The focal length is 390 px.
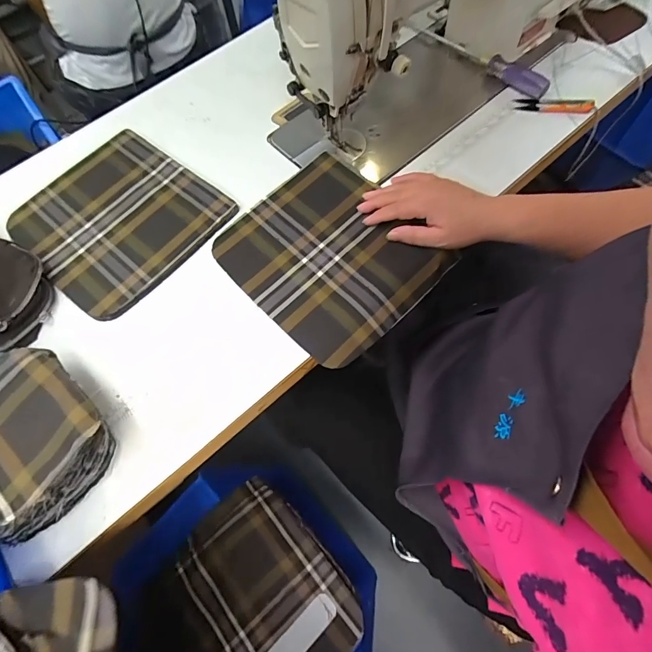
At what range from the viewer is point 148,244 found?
48.9cm

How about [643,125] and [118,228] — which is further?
[643,125]

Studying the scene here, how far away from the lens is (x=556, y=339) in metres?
0.269

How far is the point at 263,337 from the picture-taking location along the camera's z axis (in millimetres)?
444

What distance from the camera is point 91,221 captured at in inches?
19.76

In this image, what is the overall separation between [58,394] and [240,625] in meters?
0.371

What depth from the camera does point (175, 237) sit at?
488 mm

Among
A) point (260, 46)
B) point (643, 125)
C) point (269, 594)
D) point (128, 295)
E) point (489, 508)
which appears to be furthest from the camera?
point (643, 125)

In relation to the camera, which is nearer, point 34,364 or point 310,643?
point 34,364

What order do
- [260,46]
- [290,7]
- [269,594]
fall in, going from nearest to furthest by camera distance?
[290,7]
[269,594]
[260,46]

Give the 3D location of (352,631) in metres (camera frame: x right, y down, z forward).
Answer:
(0.032, 0.375, 0.481)

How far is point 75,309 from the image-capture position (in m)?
0.460

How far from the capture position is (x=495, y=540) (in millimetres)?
249

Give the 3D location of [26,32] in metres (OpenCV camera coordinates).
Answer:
(-1.269, -1.244, 1.592)

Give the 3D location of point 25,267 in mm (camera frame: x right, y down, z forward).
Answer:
(-360, -70, 455)

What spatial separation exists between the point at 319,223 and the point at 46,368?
13.27 inches

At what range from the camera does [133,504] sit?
37.6 centimetres

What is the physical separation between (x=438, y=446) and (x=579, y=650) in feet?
0.666

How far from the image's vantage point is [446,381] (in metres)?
0.490

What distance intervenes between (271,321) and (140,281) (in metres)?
0.171

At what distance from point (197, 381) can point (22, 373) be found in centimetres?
16.4

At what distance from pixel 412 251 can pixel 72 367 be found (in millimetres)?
419

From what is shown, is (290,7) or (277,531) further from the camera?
(277,531)
